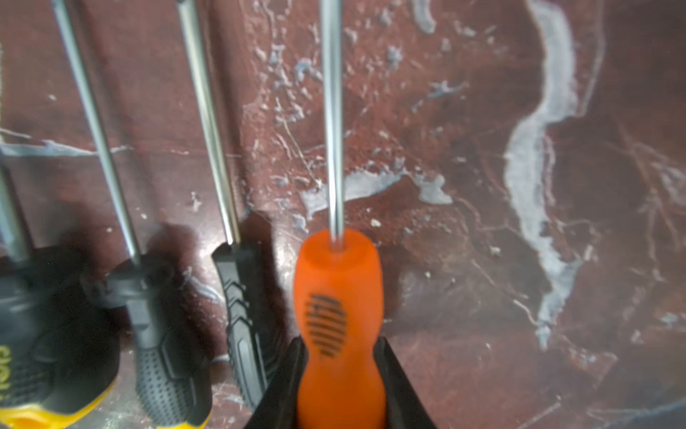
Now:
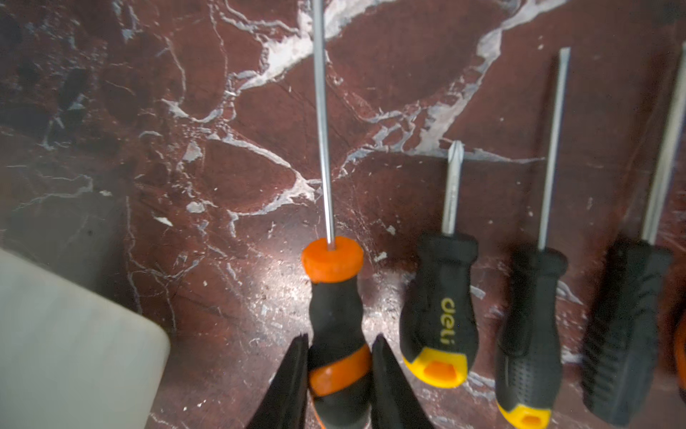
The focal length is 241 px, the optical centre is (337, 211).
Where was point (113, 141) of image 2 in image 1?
out of view
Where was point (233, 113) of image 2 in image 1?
out of view
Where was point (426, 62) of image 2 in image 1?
out of view
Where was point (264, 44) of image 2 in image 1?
out of view
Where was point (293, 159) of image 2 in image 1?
out of view
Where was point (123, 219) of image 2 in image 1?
out of view
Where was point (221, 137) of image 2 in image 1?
out of view
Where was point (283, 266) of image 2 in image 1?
out of view
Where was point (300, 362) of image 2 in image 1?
on the gripper
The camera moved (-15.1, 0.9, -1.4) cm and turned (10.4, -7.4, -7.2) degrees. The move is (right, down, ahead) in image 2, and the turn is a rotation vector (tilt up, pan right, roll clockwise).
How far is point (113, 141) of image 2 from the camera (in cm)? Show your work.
Same point in image 1: out of view, so can't triangulate
Depth by eye ≈ 16.0 cm
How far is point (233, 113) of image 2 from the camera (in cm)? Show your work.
Same point in image 1: out of view, so can't triangulate
Depth by eye ≈ 13.8 cm
